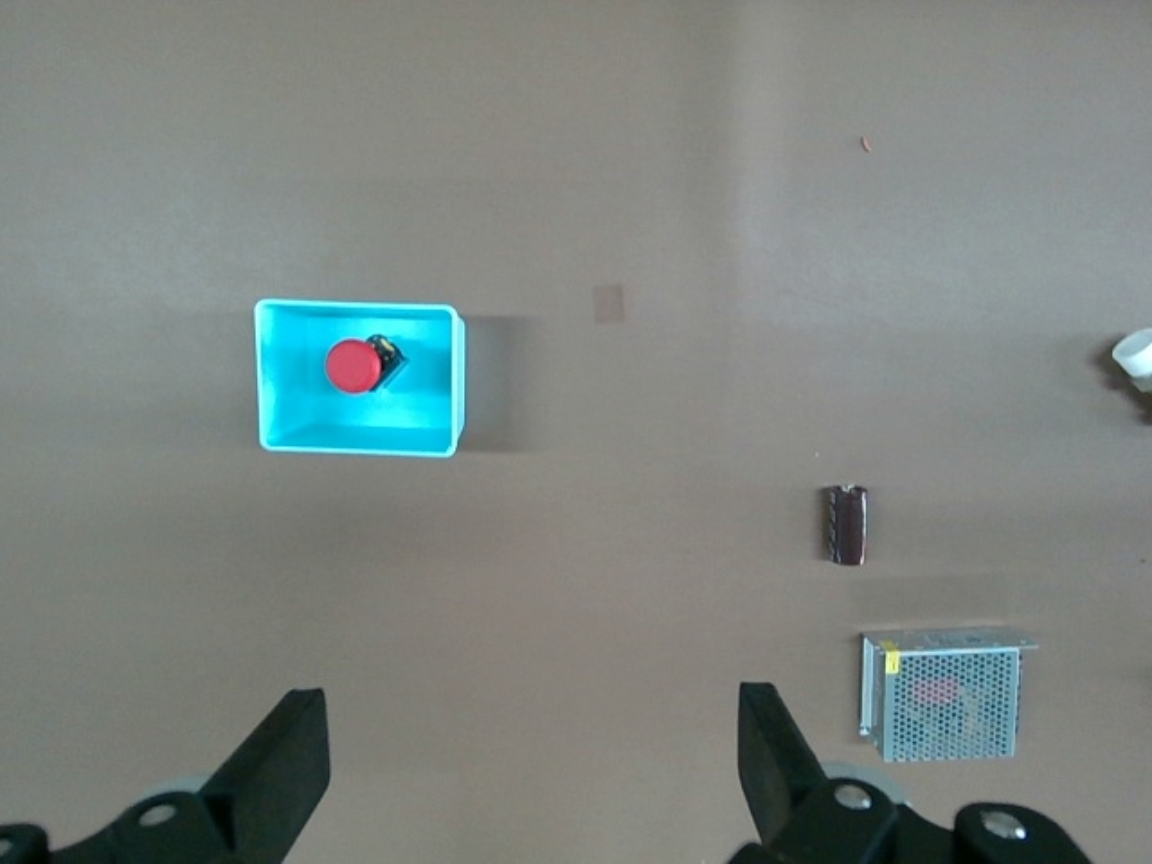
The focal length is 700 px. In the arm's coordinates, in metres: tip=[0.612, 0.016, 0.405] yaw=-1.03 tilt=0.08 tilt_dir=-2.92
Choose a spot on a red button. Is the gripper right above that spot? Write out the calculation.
Red button: pixel (353, 364)
Going straight down, the gripper lands at: (582, 431)
Offset right in the picture ≈ -0.155 m
Offset up in the picture ≈ 0.062 m
Picture right, in the arm's axes = (cos(yaw), sin(yaw)) = (cos(-1.03), sin(-1.03)) = (0.515, -0.857)
Picture up, in the arm's axes = (-sin(yaw), cos(yaw)) = (0.857, 0.515)
Move = offset right × picture right + offset up × picture up = -0.155 × (0.515, -0.857) + 0.062 × (0.857, 0.515) = (-0.027, 0.165) m
New position = tip + move = (0.612, 0.016) + (-0.027, 0.165) = (0.585, 0.181) m
Distance to move = √((-0.027)² + 0.165²) = 0.167 m
Lined up (within 0.02 m)? 0.167 ≥ 0.02, so no
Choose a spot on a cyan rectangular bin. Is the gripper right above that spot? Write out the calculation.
Cyan rectangular bin: pixel (414, 418)
Going straight down, the gripper lands at: (582, 431)
Offset right in the picture ≈ -0.137 m
Offset up in the picture ≈ 0.012 m
Picture right, in the arm's axes = (cos(yaw), sin(yaw)) = (cos(-1.03), sin(-1.03)) = (0.515, -0.857)
Picture up, in the arm's axes = (-sin(yaw), cos(yaw)) = (0.857, 0.515)
Move = offset right × picture right + offset up × picture up = -0.137 × (0.515, -0.857) + 0.012 × (0.857, 0.515) = (-0.060, 0.124) m
New position = tip + move = (0.612, 0.016) + (-0.060, 0.124) = (0.552, 0.140) m
Distance to move = √((-0.060)² + 0.124²) = 0.138 m
Lined up (within 0.02 m)? 0.138 ≥ 0.02, so no
